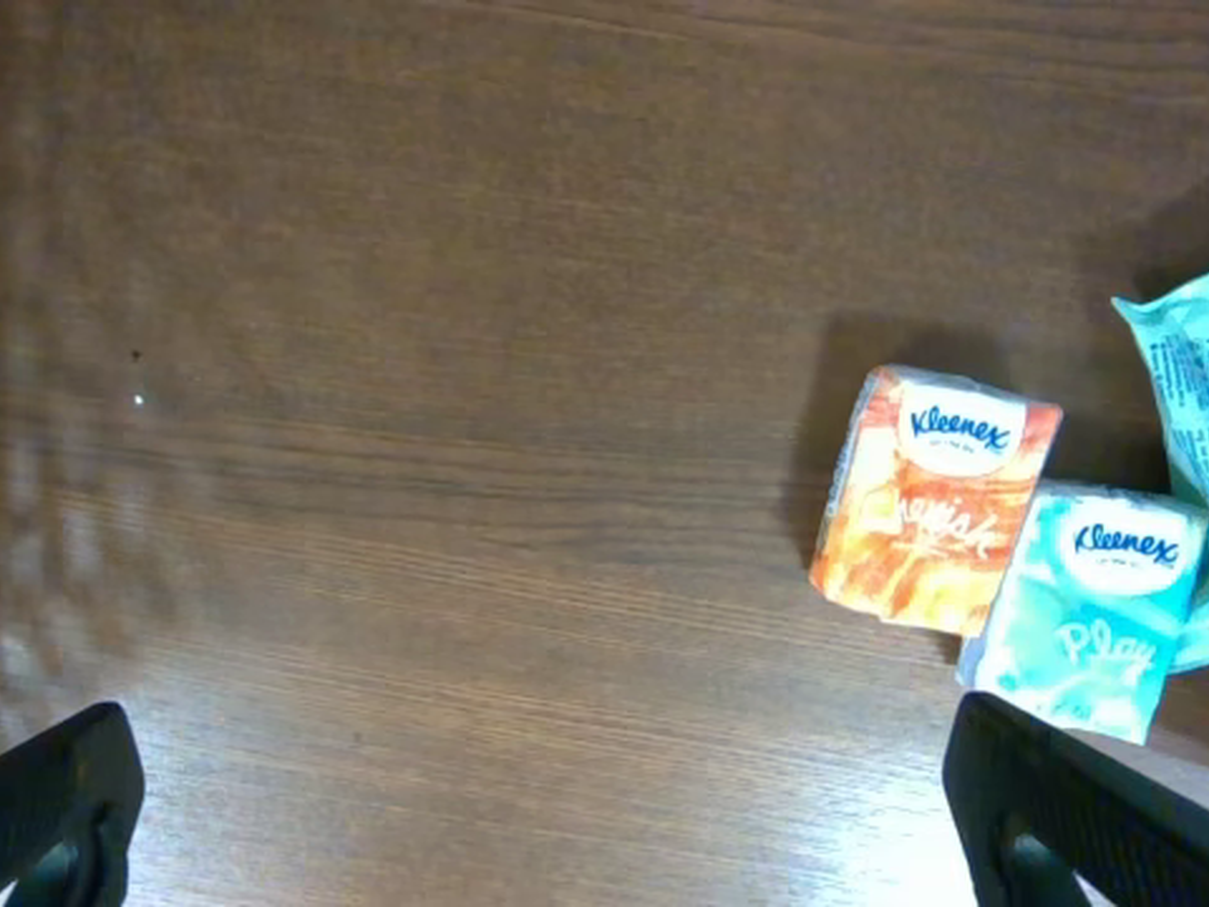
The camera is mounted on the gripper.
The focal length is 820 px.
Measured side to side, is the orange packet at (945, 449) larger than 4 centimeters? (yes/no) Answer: Yes
